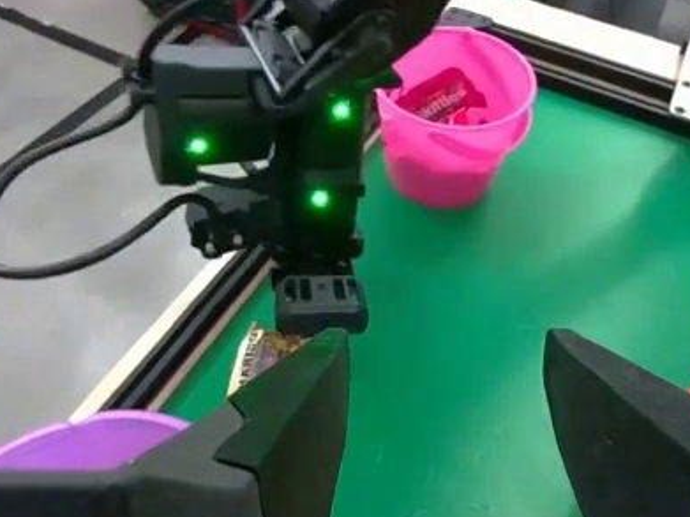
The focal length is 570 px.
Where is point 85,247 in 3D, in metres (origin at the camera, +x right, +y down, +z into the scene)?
(-0.703, -0.029, 1.633)

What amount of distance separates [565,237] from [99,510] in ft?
1.785

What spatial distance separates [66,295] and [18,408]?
0.304 meters

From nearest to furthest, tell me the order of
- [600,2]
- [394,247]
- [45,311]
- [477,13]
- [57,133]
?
[394,247] → [477,13] → [45,311] → [57,133] → [600,2]

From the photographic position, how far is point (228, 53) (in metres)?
0.320

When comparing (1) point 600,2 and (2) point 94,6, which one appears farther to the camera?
(2) point 94,6

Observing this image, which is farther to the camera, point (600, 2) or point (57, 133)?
point (600, 2)

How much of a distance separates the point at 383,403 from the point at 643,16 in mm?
2264

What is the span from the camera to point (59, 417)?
1.346 m

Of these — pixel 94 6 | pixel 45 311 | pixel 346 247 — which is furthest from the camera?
pixel 94 6

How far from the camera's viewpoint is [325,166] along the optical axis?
13.88 inches

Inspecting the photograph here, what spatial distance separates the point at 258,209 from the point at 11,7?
2.536 metres

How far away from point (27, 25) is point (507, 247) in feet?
7.861

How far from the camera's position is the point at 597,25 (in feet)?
2.437

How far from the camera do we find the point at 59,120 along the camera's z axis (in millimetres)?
1951

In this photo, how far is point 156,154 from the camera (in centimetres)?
32.0

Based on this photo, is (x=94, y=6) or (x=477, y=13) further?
(x=94, y=6)

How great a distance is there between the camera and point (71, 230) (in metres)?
1.674

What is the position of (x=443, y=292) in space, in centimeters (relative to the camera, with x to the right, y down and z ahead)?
(8.8, 2.9, 49.7)

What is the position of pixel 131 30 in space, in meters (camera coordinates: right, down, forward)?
(-0.807, -0.869, 2.261)

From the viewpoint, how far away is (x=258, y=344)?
0.453 metres

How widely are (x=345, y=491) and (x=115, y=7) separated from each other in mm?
2444

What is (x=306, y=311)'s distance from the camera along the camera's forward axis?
33.4 centimetres
